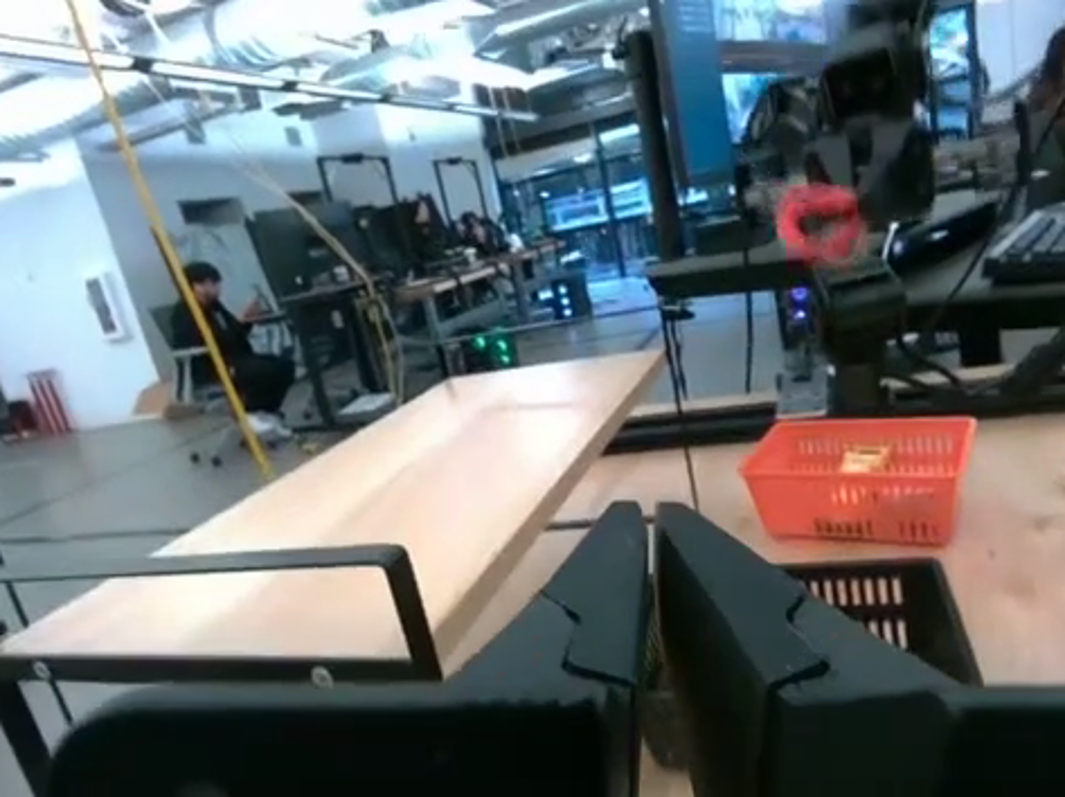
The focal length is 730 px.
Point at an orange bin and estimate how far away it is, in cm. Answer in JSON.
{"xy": [888, 503], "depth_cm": 50.4}
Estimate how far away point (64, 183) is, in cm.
458.4
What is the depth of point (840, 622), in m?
0.068
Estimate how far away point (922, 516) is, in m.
0.496
